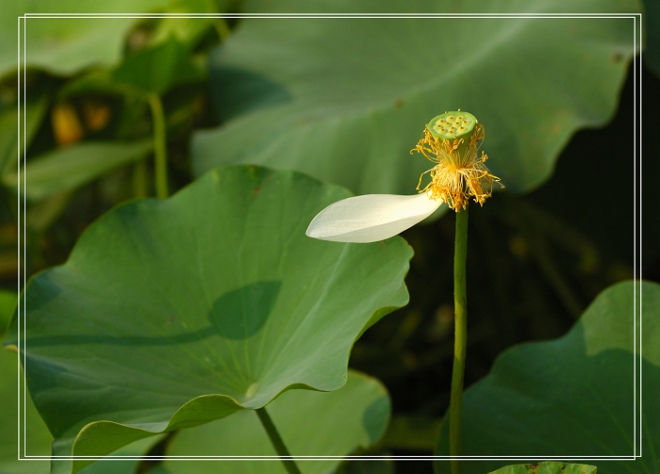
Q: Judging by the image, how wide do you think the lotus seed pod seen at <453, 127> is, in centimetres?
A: 3.0 centimetres
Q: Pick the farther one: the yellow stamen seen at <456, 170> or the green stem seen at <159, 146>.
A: The green stem
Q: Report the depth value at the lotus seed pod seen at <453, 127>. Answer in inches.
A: 25.2 inches
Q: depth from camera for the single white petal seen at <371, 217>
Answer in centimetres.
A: 66.4 centimetres
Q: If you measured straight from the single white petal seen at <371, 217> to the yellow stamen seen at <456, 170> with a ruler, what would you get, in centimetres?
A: 6.5 centimetres
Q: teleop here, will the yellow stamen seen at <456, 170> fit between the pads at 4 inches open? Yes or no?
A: Yes
